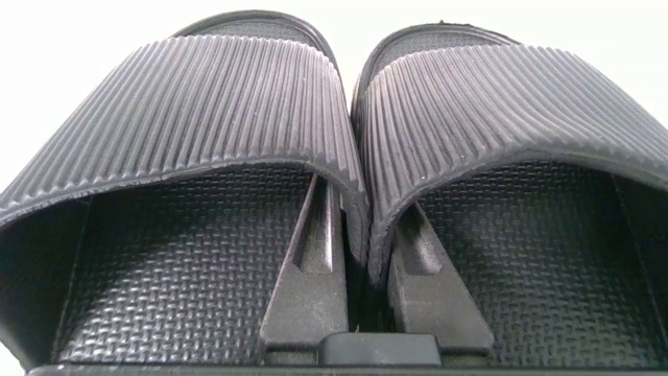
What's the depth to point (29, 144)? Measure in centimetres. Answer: 27.3 centimeters
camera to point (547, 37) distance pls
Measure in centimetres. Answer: 27.2 centimeters
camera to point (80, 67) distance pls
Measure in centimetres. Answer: 32.8 centimeters
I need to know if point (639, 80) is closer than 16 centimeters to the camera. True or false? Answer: false
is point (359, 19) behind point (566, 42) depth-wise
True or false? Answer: true
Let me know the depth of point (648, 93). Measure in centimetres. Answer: 27.0 centimeters
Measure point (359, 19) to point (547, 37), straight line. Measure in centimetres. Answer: 16.3 centimeters
